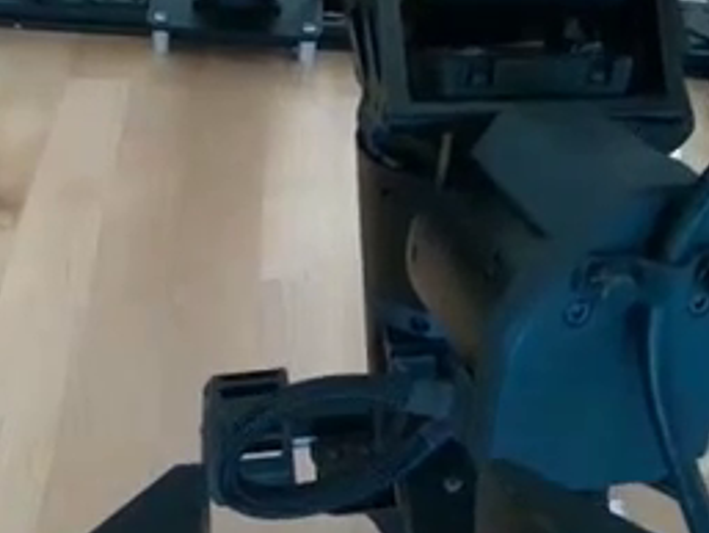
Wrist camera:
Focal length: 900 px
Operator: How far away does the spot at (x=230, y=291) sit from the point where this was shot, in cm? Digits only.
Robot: 49.8
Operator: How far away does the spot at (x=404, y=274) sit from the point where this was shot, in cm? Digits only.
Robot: 26.4
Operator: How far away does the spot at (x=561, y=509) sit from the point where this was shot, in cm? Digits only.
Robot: 9.0
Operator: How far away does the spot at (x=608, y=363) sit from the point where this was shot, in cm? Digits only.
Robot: 19.7
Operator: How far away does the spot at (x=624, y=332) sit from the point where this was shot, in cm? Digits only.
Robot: 19.5
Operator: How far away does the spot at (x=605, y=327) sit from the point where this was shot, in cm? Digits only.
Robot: 19.3
